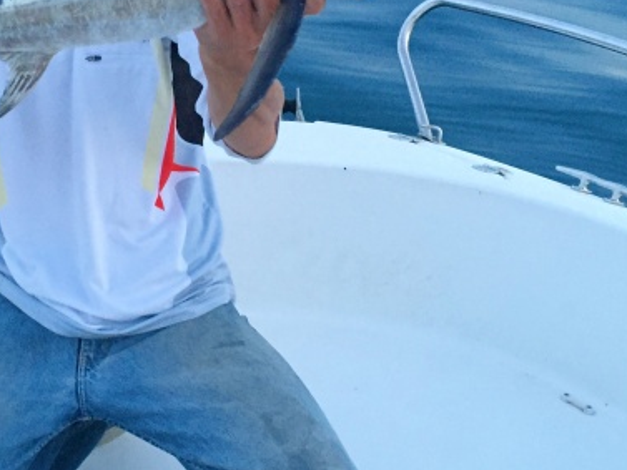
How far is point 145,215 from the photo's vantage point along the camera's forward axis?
104 inches

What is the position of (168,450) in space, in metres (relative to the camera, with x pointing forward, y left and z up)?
(2.52, 0.34, -0.51)

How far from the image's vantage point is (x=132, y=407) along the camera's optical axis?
2479mm

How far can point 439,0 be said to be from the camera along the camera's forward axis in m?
4.06

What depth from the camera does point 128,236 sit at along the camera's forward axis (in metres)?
2.61

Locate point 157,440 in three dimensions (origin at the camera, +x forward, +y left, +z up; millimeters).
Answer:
(2523, 372, -488)

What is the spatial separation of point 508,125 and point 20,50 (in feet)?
17.4

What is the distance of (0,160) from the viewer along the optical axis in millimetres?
2626

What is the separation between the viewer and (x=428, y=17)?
8.51 meters

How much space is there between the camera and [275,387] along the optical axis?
8.22 ft

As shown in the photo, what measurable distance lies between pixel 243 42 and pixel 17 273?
0.94 metres

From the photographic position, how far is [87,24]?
2080 mm

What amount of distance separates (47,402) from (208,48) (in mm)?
926

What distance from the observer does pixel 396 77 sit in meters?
7.50

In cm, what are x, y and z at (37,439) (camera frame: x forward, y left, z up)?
(245, 64, -48)

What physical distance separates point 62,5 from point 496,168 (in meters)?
2.21

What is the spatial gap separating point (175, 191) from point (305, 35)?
5.60 metres
